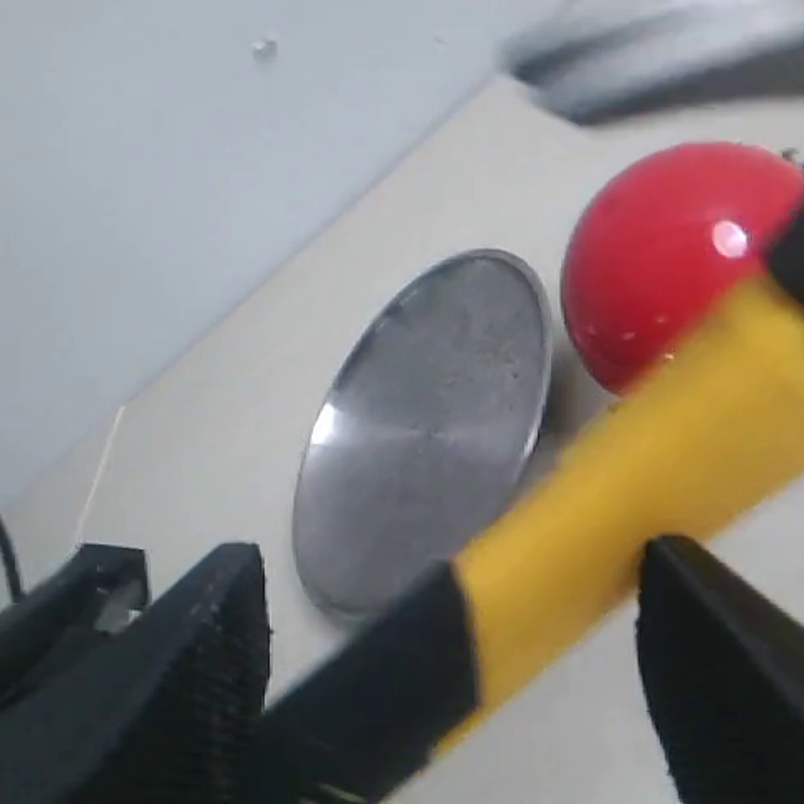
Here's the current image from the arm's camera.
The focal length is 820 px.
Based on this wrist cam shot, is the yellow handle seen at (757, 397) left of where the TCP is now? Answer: Nope.
